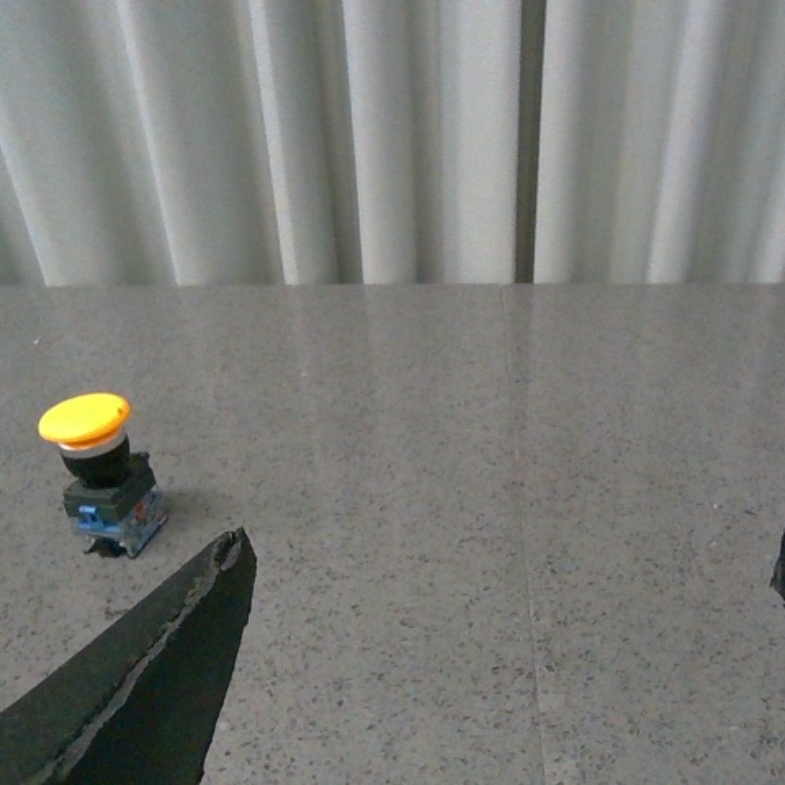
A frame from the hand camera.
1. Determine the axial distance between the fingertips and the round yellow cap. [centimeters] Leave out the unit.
17.1
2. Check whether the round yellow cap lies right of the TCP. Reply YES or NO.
NO
